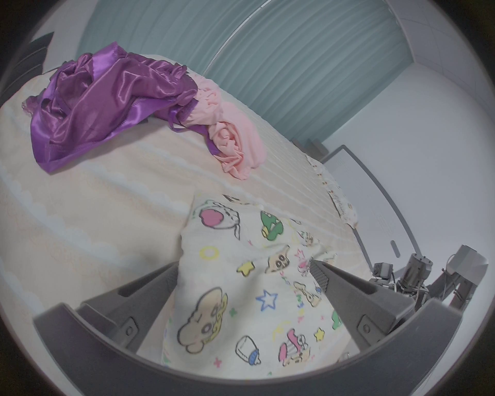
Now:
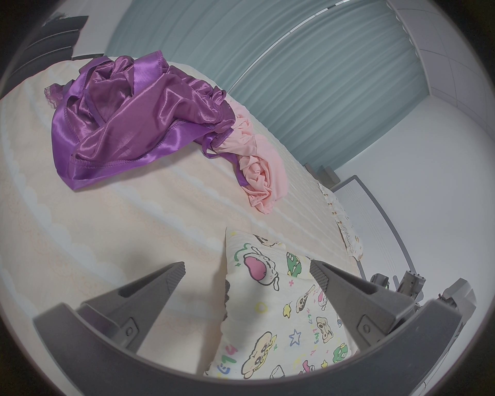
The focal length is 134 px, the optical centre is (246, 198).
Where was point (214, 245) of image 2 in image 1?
[181, 208]
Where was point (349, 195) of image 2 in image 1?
[339, 165]
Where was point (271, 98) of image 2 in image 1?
[248, 75]
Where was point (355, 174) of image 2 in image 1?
[343, 144]
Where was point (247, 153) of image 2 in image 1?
[214, 120]
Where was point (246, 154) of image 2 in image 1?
[213, 122]
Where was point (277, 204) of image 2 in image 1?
[256, 171]
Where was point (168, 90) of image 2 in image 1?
[125, 72]
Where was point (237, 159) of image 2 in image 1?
[206, 130]
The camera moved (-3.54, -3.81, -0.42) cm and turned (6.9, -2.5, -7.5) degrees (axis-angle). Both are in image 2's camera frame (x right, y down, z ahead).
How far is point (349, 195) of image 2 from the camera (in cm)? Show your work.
Match in image 1: (339, 165)
Lens distortion: too large to triangulate
Depth ≈ 132.7 cm
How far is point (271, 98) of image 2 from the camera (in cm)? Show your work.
Match in image 1: (248, 75)
Lens distortion: too large to triangulate
Depth ≈ 111.2 cm
